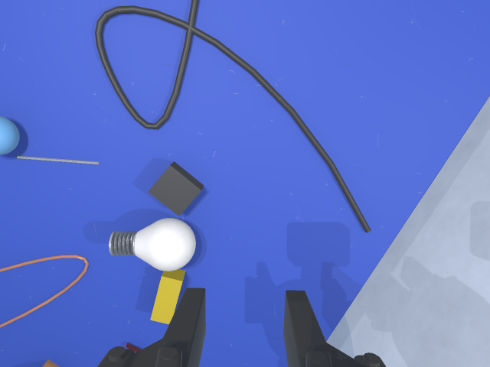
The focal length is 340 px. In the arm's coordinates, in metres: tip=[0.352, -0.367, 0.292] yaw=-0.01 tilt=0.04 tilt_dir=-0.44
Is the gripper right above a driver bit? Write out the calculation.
Driver bit: at (57, 160)
Spot straight below the gripper: (240, 180)
Error right in the image ≈ -0.193 m
Error up in the image ≈ 0.020 m
Image right, in the arm's axes = (cos(yaw), sin(yaw)) = (cos(-0.01), sin(-0.01)) = (1.000, -0.010)
Image up, in the arm's axes = (-sin(yaw), cos(yaw)) = (0.010, 1.000)
Move = error right × image right + error up × image up = -0.193 × (1.000, -0.010) + 0.020 × (0.010, 1.000) = (-0.193, 0.022) m
Goal = tip + move = (0.352, -0.367) + (-0.193, 0.022) = (0.159, -0.345) m
Length of the move = √((-0.193)² + 0.022²) = 0.194 m
Lined up (within 0.02 m)? 0.194 ≥ 0.02, so no
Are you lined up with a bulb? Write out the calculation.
Bulb: at (157, 244)
Spot straight below the gripper: (240, 180)
Error right in the image ≈ -0.080 m
Error up in the image ≈ -0.053 m
Image right, in the arm's axes = (cos(yaw), sin(yaw)) = (cos(-0.01), sin(-0.01)) = (1.000, -0.010)
Image up, in the arm's axes = (-sin(yaw), cos(yaw)) = (0.010, 1.000)
Move = error right × image right + error up × image up = -0.080 × (1.000, -0.010) + (-0.053) × (0.010, 1.000) = (-0.081, -0.052) m
Goal = tip + move = (0.352, -0.367) + (-0.081, -0.052) = (0.271, -0.419) m
Length of the move = √((-0.081)² + (-0.052)²) = 0.096 m
Lined up (within 0.02 m)? 0.096 ≥ 0.02, so no
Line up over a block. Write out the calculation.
Block: at (176, 188)
Spot straight below the gripper: (240, 180)
Error right in the image ≈ -0.066 m
Error up in the image ≈ -0.004 m
Image right, in the arm's axes = (cos(yaw), sin(yaw)) = (cos(-0.01), sin(-0.01)) = (1.000, -0.010)
Image up, in the arm's axes = (-sin(yaw), cos(yaw)) = (0.010, 1.000)
Move = error right × image right + error up × image up = -0.066 × (1.000, -0.010) + (-0.004) × (0.010, 1.000) = (-0.066, -0.003) m
Goal = tip + move = (0.352, -0.367) + (-0.066, -0.003) = (0.286, -0.370) m
Length of the move = √((-0.066)² + (-0.003)²) = 0.066 m
Lined up before moving (within 0.02 m)? 0.066 ≥ 0.02, so no
